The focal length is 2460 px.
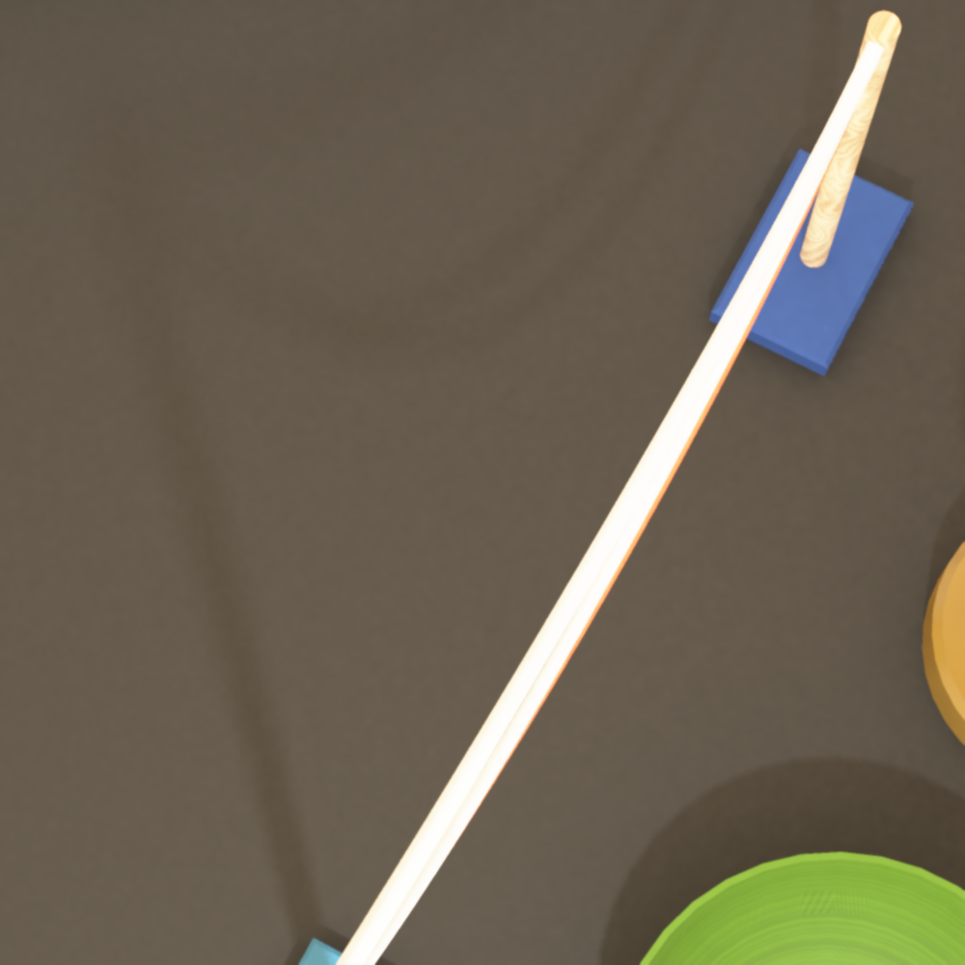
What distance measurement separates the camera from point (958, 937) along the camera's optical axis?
3.485 feet

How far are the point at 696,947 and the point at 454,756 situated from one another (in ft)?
0.468

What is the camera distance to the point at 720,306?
3.845ft

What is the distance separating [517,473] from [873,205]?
21.7 centimetres

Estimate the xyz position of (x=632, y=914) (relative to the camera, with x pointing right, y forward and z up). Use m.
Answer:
(0.067, 1.099, -0.193)

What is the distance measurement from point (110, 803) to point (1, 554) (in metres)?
0.131

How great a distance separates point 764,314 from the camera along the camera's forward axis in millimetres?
1171

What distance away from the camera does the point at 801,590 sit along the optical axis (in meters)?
1.145

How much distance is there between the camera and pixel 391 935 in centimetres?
82.7

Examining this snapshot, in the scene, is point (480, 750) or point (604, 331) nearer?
point (480, 750)

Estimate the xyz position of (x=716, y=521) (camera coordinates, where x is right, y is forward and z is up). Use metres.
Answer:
(0.110, 1.155, -0.018)

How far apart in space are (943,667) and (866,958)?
5.25 inches

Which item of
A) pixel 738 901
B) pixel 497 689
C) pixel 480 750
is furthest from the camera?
pixel 497 689

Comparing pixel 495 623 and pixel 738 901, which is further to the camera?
pixel 495 623

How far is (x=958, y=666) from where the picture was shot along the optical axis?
109.7 centimetres

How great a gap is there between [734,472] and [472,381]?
0.132 meters

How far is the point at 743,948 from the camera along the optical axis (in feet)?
3.528

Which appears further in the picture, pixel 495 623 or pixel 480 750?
pixel 495 623

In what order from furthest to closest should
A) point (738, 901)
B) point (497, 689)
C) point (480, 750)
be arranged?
point (497, 689) > point (738, 901) > point (480, 750)

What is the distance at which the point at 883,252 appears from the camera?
3.872 feet

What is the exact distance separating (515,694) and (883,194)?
44.0 cm

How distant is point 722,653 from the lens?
44.71 inches

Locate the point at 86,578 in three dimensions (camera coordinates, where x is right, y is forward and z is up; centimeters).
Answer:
(-18.5, 114.9, -4.5)
